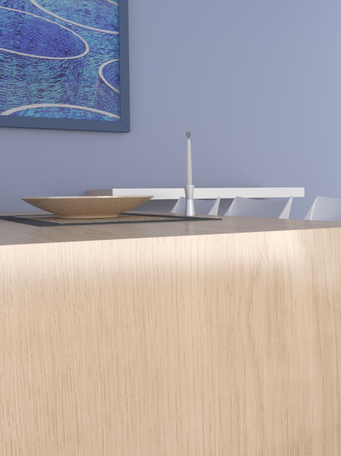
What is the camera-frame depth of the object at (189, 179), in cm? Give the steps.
Edges: (189, 130), (189, 216)
Real size parallel to the image plane ≈ 34.3 cm
Size in pixels = 216 − 130 = 86 px
Focal length ≈ 570 px
Distance = focal length × real size ÷ size in pixels = 570 × 34.3 ÷ 86 = 227.3 cm
